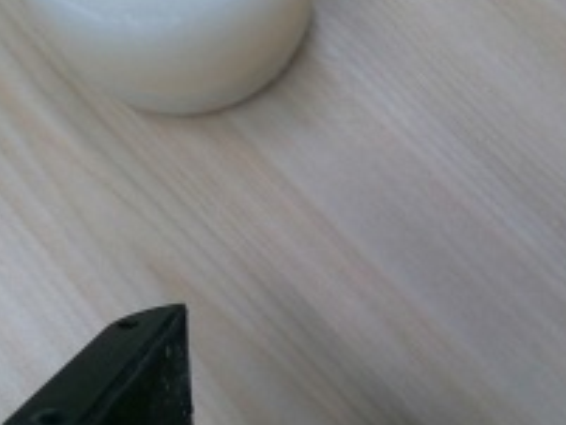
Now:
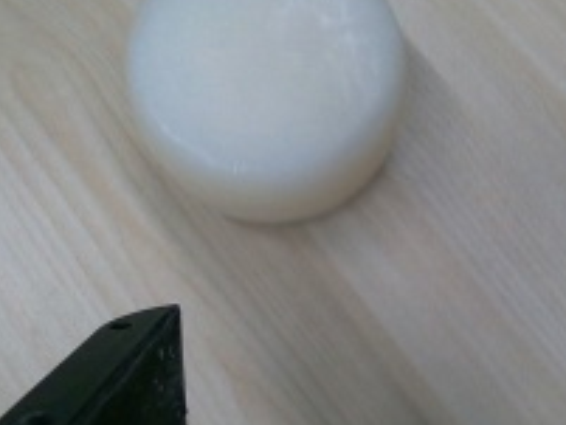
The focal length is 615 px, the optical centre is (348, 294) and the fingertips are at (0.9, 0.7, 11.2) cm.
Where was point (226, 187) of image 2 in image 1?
[122, 51]
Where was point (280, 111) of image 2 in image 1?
out of view
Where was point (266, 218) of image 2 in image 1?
[179, 105]
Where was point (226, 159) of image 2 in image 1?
[111, 12]
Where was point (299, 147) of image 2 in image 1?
out of view
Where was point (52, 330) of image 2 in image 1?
out of view
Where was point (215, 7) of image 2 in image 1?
out of view
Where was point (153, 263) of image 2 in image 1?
[69, 171]
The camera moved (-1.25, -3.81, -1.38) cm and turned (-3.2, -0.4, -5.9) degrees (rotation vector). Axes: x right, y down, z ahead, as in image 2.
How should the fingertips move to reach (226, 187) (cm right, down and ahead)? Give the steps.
Same point in image 1: (122, 51)
Lens distortion: small
Corrected for the turn = (122, 51) rotated by (3.2, 0.4, 5.9) degrees = (150, -11)
Disparity in y = -11 - 187 = -198 px
Pixels from centre = -11 - 294 = -305 px
Depth = (focal length * move down - pixels from centre * move ahead) / disparity = (615 * (-3.81) - (-305) * (-1.38)) / (-198) = (-2343.15 - 420.9) / (-198) = -2764.05 / (-198) = 14.0 cm
Right of the camera = (x - centre x) * depth / focal length = (226 - 348) * 14.0 / 615 = -2.8 cm
Down from the camera = (y - centre y) * depth / focal length = (187 - 294) * 14.0 / 615 = -2.4 cm
Offset = (right, down, depth) - fingertips = (-2.8, -2.4, 14.0) - (0.9, 0.7, 11.2) = (-3.7, -3.1, 2.8) cm
If I closed now, would that point be between the fingertips? no
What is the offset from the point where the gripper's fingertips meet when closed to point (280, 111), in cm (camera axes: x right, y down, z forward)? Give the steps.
Same point in image 1: out of view, so can't triangulate
Estimated depth ≈ 13.3 cm
Right of the camera = (x - centre x) * depth / focal length = (280 - 348) * 13.3 / 615 = -1.5 cm
Down from the camera = (y - centre y) * depth / focal length = (111 - 294) * 13.3 / 615 = -4.0 cm
Offset = (right, down, depth) - fingertips = (-1.5, -4.0, 13.3) - (0.9, 0.7, 11.2) = (-2.4, -4.7, 2.1) cm
If I closed now, would that point be between the fingertips? no
